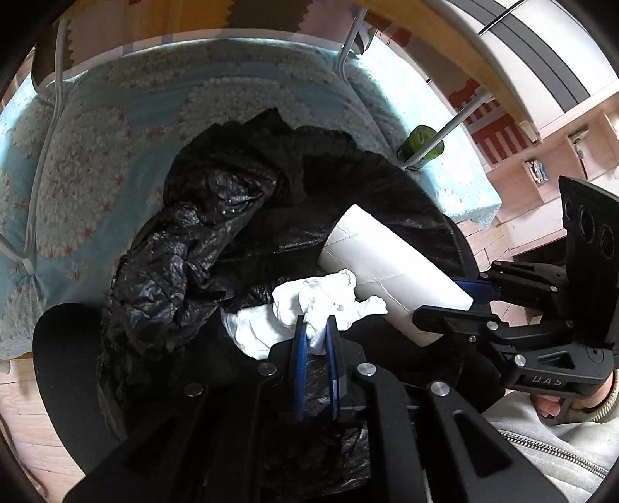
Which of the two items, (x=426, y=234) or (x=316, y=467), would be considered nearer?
(x=316, y=467)

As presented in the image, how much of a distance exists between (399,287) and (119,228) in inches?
9.80

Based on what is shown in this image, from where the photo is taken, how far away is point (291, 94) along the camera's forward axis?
0.30 metres

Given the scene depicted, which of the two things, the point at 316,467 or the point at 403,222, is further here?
the point at 403,222

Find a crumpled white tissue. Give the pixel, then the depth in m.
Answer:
[310, 306], 0.106 m

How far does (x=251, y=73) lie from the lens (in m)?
0.28

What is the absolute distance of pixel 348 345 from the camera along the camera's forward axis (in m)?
0.09

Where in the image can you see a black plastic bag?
(201,248)

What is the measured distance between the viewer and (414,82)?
1.811 ft

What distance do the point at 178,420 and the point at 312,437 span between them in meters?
0.08

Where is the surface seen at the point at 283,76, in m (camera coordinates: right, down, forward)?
(-0.053, -0.318, 0.307)

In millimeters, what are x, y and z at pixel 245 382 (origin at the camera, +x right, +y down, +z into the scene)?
(-22, 38, 66)

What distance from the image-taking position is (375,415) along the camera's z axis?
0.06 m

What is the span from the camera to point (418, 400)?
0.209 ft

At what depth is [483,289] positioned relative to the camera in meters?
0.11

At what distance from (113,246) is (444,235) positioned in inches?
11.46

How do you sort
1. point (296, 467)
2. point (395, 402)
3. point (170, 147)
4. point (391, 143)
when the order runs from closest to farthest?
1. point (395, 402)
2. point (296, 467)
3. point (170, 147)
4. point (391, 143)

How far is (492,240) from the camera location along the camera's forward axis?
1.23 m

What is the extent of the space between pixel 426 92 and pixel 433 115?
0.522 ft
